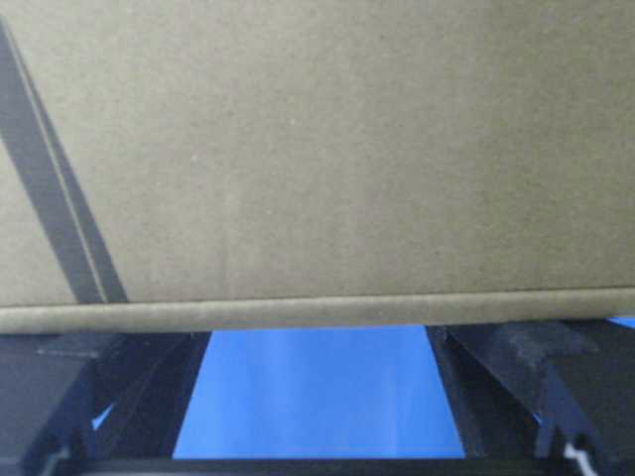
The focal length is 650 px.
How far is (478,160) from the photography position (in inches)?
3.39

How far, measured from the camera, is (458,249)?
0.09m

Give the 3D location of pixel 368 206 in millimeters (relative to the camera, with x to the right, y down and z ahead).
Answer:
(8, -6, 88)

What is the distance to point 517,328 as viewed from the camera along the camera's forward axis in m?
0.09

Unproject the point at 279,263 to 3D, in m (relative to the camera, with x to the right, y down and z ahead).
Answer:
(-0.005, 0.002, 0.092)

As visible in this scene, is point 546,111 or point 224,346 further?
point 224,346

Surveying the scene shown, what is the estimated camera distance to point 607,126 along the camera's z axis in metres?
0.08

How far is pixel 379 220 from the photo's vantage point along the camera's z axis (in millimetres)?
89

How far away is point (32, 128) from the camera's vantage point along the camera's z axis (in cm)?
8.4

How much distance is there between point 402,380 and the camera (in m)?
0.43

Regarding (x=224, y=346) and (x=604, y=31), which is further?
(x=224, y=346)

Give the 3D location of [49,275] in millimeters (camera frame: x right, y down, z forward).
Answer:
(-38, 4, 92)

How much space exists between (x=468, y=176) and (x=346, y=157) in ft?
0.06

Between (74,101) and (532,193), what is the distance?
6.2cm

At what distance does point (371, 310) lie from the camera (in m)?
0.09

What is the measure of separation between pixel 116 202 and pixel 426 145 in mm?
42

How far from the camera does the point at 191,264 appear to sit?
0.09 metres

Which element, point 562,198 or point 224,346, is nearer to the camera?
point 562,198

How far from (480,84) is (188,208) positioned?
0.137 ft
